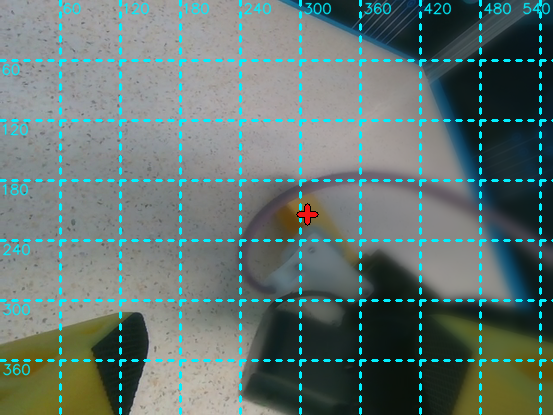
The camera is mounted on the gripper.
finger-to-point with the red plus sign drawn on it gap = 27.7 cm
